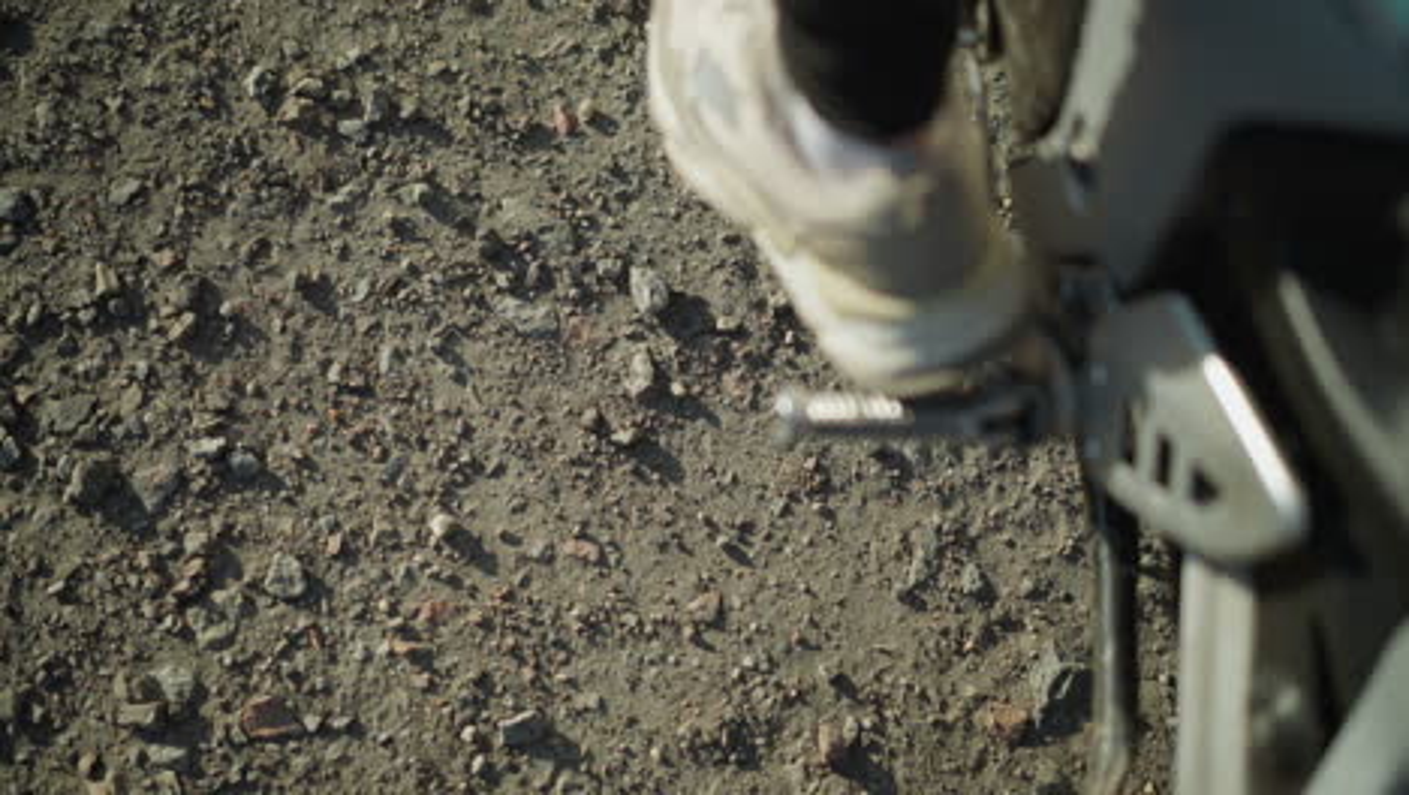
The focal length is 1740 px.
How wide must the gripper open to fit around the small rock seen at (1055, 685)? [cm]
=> It measures about 2.3 centimetres.
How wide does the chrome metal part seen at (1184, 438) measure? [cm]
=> Something like 5.2 centimetres.
